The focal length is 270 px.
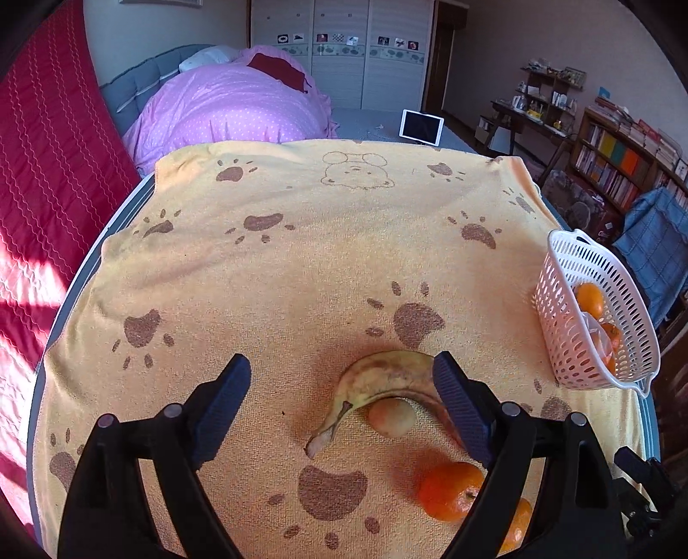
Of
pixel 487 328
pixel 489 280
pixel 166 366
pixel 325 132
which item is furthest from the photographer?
pixel 325 132

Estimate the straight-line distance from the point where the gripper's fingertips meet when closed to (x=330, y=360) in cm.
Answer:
5.7

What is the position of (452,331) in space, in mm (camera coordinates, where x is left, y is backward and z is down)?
(-91, -203, 39)

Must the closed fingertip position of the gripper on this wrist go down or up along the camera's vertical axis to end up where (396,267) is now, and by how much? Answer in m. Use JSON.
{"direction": "up", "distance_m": 0.050}

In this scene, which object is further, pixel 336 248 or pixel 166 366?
pixel 336 248

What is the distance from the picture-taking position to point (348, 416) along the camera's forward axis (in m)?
0.159

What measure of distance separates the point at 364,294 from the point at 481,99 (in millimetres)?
4287

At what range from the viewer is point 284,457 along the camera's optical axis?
0.453 feet

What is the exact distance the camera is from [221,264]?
0.224 meters

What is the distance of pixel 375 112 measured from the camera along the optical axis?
200.4 centimetres

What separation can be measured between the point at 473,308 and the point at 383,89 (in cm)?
370.4

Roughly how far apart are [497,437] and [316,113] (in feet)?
4.748

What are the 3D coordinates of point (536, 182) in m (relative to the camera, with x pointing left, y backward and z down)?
(-1.800, -1.824, -0.938)

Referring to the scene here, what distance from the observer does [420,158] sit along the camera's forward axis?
39.0 centimetres

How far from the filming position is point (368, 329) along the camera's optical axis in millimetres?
202

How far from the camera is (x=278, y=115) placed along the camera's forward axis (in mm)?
792

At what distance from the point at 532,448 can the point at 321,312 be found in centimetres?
17.4

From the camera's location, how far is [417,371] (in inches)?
6.09

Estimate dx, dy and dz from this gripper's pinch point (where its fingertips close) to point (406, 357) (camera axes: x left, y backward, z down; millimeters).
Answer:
(-42, -30, 12)

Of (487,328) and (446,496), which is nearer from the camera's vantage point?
(446,496)

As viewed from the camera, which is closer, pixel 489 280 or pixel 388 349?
pixel 388 349

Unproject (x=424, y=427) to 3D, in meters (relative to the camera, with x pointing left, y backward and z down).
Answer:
(-0.056, -0.154, 0.097)

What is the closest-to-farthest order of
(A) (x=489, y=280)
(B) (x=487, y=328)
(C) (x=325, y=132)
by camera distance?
(B) (x=487, y=328), (A) (x=489, y=280), (C) (x=325, y=132)

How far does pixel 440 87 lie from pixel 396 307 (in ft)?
18.439

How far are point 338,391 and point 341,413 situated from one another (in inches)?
0.56

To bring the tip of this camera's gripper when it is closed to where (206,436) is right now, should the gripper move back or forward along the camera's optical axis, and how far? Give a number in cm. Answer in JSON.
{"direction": "back", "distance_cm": 6.6}

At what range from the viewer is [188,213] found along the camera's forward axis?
285mm
